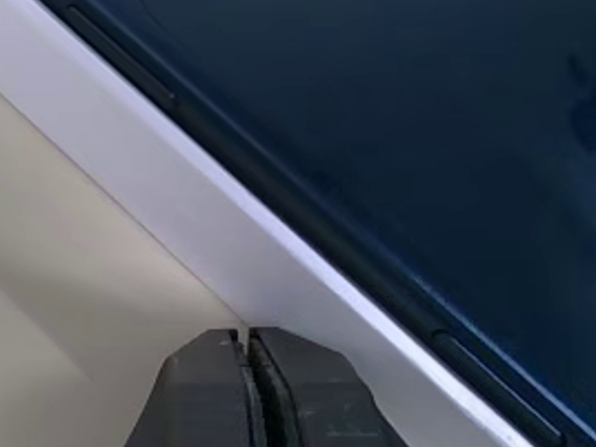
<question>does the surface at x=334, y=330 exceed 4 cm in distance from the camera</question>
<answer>Yes.</answer>
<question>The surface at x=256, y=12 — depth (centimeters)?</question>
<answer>Approximately 10 cm.</answer>
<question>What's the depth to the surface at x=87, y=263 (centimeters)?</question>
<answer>Approximately 11 cm.</answer>
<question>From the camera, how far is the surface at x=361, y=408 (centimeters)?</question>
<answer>Approximately 7 cm.</answer>
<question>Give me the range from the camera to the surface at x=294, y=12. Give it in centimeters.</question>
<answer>Approximately 10 cm.</answer>
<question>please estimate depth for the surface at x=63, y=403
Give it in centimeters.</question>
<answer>Approximately 10 cm.</answer>
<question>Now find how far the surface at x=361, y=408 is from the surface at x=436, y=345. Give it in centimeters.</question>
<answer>Approximately 2 cm.</answer>
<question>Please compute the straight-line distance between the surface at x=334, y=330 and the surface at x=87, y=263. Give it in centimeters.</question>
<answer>Approximately 3 cm.</answer>
